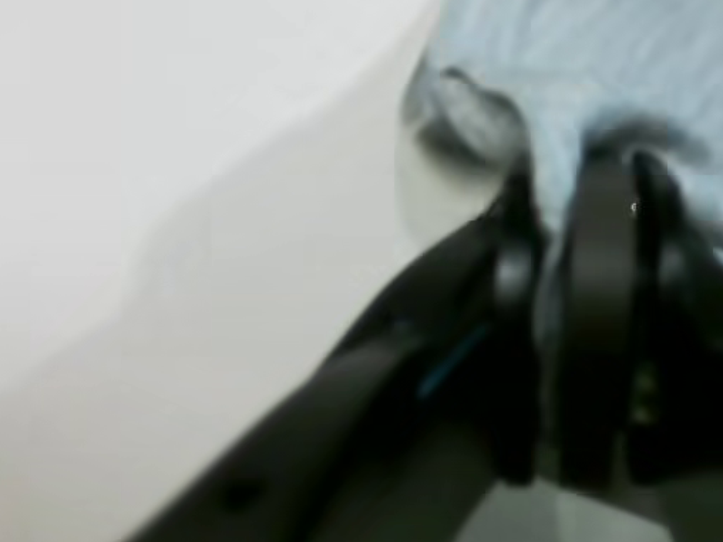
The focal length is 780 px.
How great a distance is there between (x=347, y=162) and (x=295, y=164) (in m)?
0.010

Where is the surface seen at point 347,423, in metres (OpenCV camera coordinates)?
(-0.001, 0.014, 0.074)

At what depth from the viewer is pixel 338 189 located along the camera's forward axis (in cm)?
16.4

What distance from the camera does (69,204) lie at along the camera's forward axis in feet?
0.514

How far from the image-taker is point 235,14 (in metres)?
0.161

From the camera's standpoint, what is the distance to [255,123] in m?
0.161

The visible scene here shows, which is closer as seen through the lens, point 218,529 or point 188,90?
point 218,529

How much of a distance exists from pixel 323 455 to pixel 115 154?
0.103 metres

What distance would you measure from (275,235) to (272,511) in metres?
0.100

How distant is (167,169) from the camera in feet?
0.522

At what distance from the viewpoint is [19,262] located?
155 mm

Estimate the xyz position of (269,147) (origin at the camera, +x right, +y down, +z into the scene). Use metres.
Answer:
(-0.017, -0.024, 0.162)

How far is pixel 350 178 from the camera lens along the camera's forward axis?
16.4cm

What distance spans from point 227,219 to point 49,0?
0.048m

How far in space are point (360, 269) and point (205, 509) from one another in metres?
0.100

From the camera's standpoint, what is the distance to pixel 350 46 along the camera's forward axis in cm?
16.4

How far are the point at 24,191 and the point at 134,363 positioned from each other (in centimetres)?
3.5

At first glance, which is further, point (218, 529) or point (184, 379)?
point (184, 379)

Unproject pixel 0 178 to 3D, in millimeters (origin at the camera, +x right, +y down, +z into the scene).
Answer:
(-59, -16, 156)

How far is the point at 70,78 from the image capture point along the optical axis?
0.157 metres
